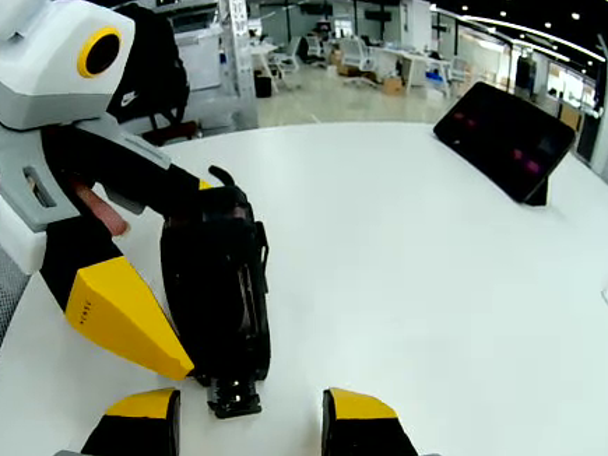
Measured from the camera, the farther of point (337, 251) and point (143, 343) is point (337, 251).
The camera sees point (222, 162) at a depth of 381mm.
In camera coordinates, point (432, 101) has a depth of 3425mm.
